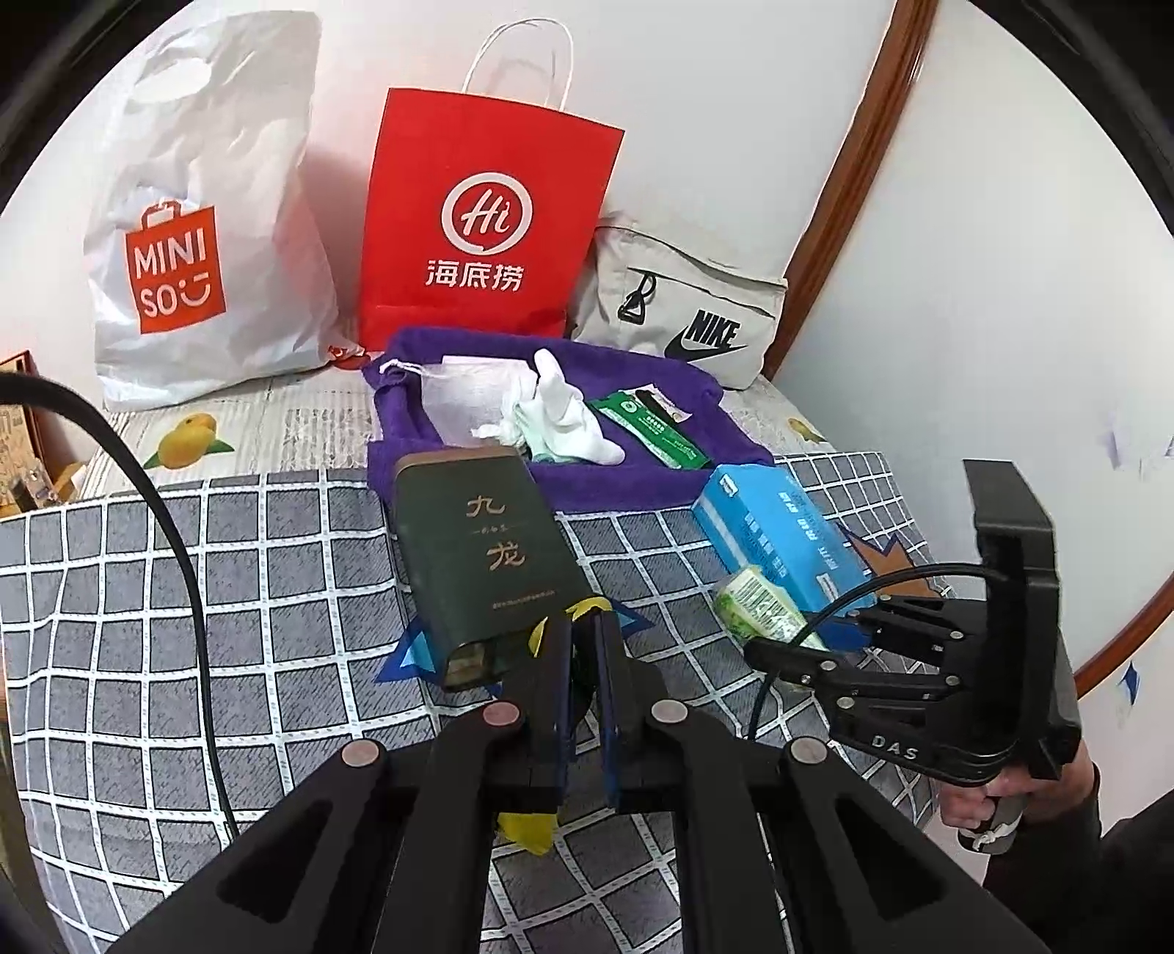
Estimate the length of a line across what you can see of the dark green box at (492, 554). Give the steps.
Actual span ~ 8.4 cm
Opposite edges: (408, 582), (563, 532)
Span in pixels = sqrt((563 - 408)**2 + (582 - 532)**2) = 163 px
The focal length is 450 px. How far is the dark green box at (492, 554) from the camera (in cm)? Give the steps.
Distance from the camera = focal length * actual span / span in pixels = 450 * 8.4 / 163 = 23.2 cm
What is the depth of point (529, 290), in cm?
42.4
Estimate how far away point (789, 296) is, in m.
0.726
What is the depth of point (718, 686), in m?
0.266
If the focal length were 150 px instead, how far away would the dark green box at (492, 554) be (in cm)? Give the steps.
Distance from the camera = focal length * actual span / span in pixels = 150 * 8.4 / 163 = 7.7 cm
